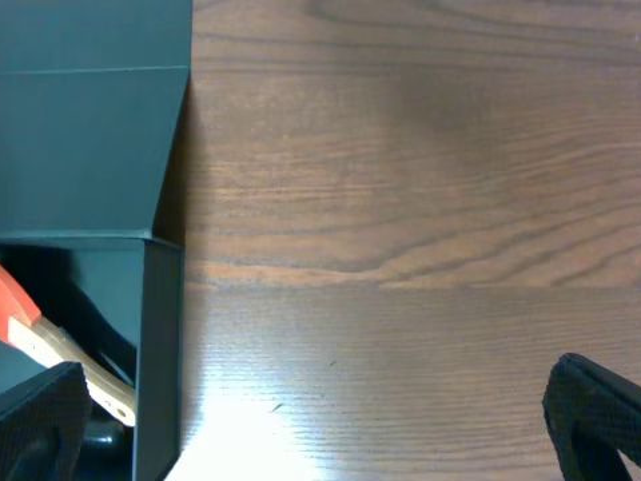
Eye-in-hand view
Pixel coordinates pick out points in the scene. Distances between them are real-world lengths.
The spot at (361, 348) and the spot at (293, 151) sit about 18.0 centimeters from each other.
The spot at (402, 365) sits 36.7 centimeters from the camera.
The picture puts the spot at (198, 116) at a depth of 38.6 centimeters.
In camera coordinates, the spot at (361, 348) has a depth of 36.8 centimeters.
In this image, the depth of the spot at (618, 372) is roughly 36.9 centimeters.
Looking through the camera, the spot at (180, 68) is about 39.0 centimeters away.
